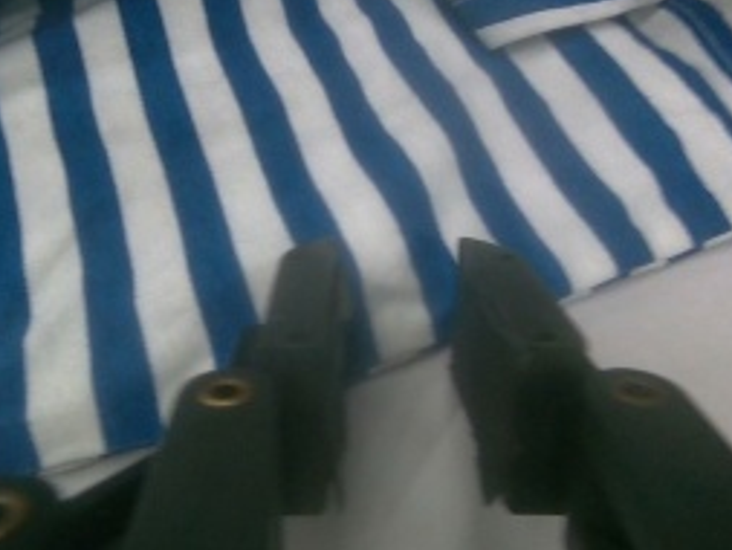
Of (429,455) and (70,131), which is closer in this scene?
(429,455)

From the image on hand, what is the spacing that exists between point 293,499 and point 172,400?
0.024 m

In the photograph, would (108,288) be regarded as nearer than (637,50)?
Yes

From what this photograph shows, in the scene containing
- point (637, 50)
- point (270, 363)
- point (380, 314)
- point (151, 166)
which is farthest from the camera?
point (637, 50)

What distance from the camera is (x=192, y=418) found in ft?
0.215

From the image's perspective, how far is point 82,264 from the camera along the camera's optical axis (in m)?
0.113

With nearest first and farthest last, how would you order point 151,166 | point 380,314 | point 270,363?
point 270,363 < point 380,314 < point 151,166

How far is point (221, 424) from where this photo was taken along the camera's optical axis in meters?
0.065

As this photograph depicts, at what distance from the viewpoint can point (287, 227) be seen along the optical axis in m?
0.117

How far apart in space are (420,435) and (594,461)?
43 millimetres

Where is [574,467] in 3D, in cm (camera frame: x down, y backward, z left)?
(2.2, -7.2, -2.3)

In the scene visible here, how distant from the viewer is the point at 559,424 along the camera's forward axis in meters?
0.074

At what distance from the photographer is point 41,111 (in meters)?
0.128

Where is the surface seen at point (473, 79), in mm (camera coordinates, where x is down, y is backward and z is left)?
(-45, -143, -24)

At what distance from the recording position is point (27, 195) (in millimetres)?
119

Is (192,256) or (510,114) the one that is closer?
(192,256)

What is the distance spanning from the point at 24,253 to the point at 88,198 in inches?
0.62

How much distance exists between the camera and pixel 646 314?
0.120 m

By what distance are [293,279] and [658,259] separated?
0.249 feet

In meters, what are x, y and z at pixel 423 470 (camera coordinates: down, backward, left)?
(0.032, -0.103, -0.009)

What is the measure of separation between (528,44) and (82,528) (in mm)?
136

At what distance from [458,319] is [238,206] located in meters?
0.053

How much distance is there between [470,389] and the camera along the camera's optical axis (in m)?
0.097
